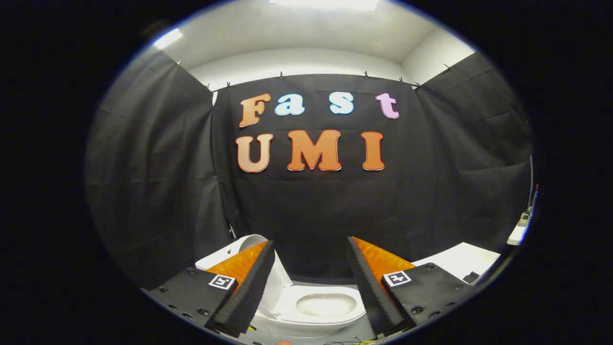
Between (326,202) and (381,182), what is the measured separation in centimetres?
42.4

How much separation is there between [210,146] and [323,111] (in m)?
0.989

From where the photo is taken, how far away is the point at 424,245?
987 mm

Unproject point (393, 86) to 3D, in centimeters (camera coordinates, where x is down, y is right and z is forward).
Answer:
(-94.7, 72.6, 102.2)

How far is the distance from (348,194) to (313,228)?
37.9 centimetres

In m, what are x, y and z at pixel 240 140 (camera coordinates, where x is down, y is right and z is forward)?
(-0.350, -0.567, 1.123)

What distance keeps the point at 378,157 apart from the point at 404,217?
563 mm

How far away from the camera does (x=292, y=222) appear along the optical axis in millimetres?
1111

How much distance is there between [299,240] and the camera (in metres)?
1.112

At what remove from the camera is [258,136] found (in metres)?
1.113

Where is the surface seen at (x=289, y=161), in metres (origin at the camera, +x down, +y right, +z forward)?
(-0.140, -0.156, 1.096)

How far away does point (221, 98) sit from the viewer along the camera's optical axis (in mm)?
1132

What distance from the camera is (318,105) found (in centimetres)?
107.4

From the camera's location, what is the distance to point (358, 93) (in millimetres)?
1052

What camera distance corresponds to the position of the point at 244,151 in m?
1.122

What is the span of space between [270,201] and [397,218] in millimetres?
968

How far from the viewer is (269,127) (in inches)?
43.66

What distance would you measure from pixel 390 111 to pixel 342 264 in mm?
1454
